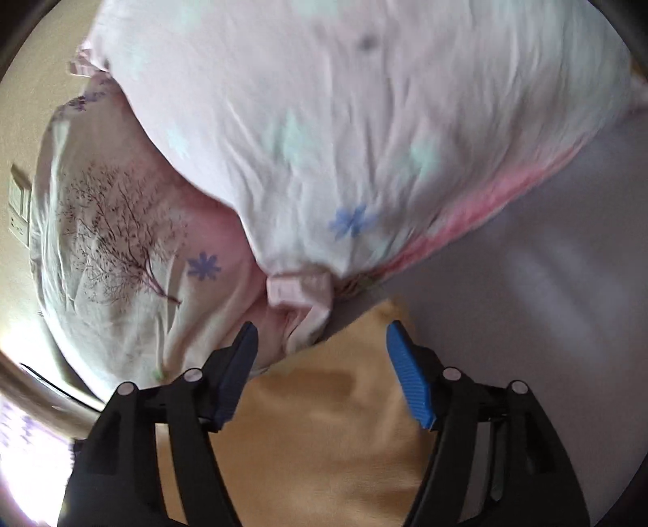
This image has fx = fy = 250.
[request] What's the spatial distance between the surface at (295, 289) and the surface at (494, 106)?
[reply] Just about 6.0 inches.
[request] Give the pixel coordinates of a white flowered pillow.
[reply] (324, 122)
